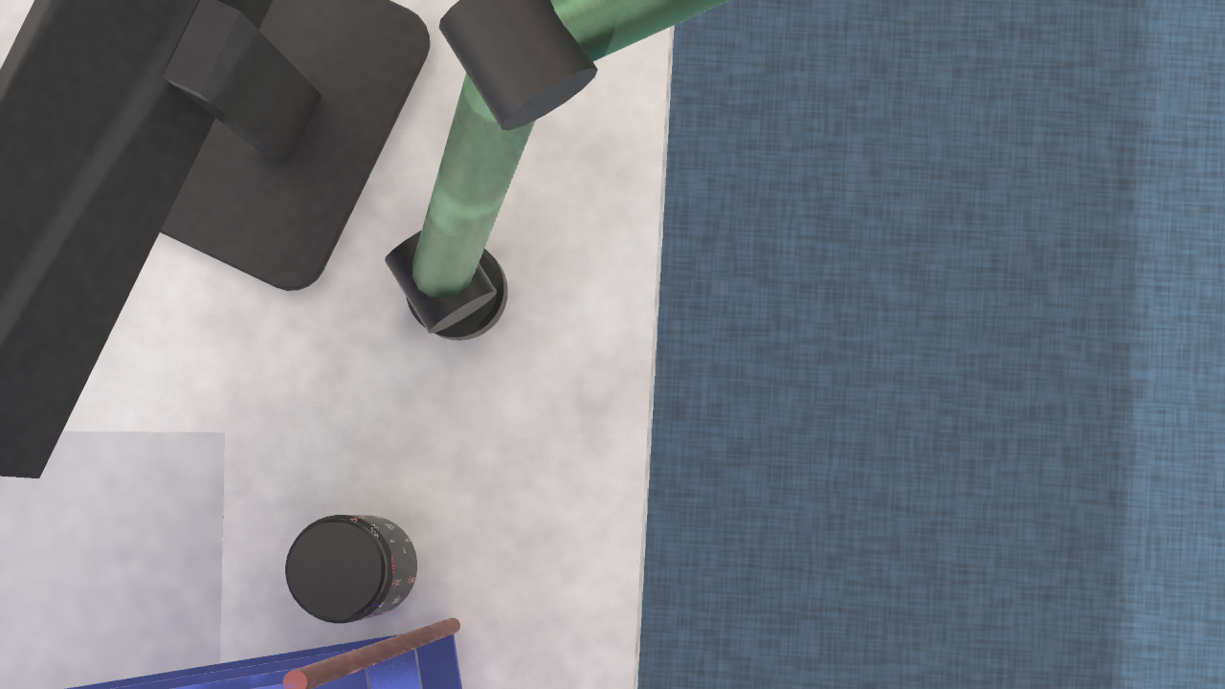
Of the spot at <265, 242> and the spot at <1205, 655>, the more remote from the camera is the spot at <1205, 655>.
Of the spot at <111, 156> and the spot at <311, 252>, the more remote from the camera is the spot at <311, 252>.
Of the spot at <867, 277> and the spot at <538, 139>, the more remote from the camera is the spot at <867, 277>.
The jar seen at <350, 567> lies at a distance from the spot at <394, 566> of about 0.04 m.
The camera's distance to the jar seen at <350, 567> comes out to 1.48 m.
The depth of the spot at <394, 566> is 1.50 m.
